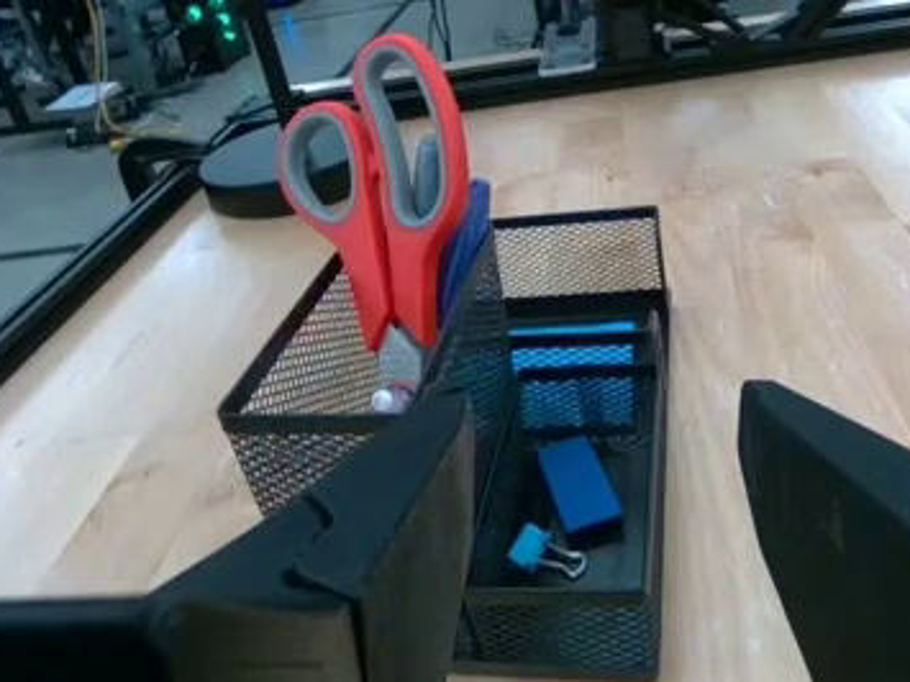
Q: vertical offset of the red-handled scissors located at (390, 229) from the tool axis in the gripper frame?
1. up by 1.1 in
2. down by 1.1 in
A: 2
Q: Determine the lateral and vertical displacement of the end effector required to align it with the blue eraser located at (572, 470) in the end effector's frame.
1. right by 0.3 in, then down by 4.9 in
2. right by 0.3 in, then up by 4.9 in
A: 1
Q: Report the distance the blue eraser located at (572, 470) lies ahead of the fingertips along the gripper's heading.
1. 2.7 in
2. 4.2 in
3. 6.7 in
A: 3
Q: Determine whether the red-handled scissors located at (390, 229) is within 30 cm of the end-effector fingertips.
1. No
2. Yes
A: 2
